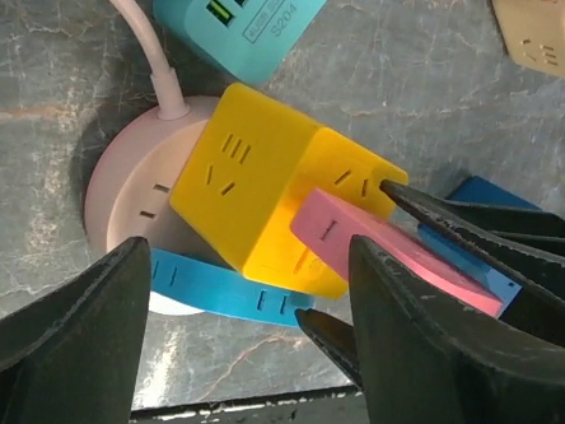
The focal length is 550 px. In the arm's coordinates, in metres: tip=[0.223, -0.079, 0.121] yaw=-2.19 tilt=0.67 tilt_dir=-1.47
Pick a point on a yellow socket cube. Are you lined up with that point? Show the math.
Yellow socket cube: pixel (266, 157)
Going straight down, the gripper lands at: (115, 119)
Gap right in the image ≈ 0.028 m
Gap up in the image ≈ 0.005 m (as if seen from straight overhead; perspective puts the point's pixel below the landing spot)
Image right, in the arm's axes = (cos(yaw), sin(yaw)) = (cos(-2.19), sin(-2.19)) = (-0.580, -0.814)
Image up, in the arm's axes = (-sin(yaw), cos(yaw)) = (0.814, -0.580)
Move = gap right × image right + gap up × image up = 0.028 × (-0.580, -0.814) + 0.005 × (0.814, -0.580) = (-0.012, -0.026) m
New position = tip + move = (0.223, -0.079) + (-0.012, -0.026) = (0.211, -0.105) m
Length of the move = √((-0.012)² + (-0.026)²) = 0.029 m
Lined up (within 0.02 m)? 0.029 ≥ 0.02, so no
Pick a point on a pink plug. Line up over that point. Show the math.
Pink plug: pixel (330, 220)
Going straight down, the gripper lands at: (115, 119)
Gap right in the image ≈ 0.029 m
Gap up in the image ≈ -0.003 m
Image right, in the arm's axes = (cos(yaw), sin(yaw)) = (cos(-2.19), sin(-2.19)) = (-0.580, -0.814)
Image up, in the arm's axes = (-sin(yaw), cos(yaw)) = (0.814, -0.580)
Move = gap right × image right + gap up × image up = 0.029 × (-0.580, -0.814) + (-0.003) × (0.814, -0.580) = (-0.019, -0.022) m
New position = tip + move = (0.223, -0.079) + (-0.019, -0.022) = (0.204, -0.101) m
Length of the move = √((-0.019)² + (-0.022)²) = 0.029 m
Lined up already (within 0.02 m)? 0.029 ≥ 0.02, so no
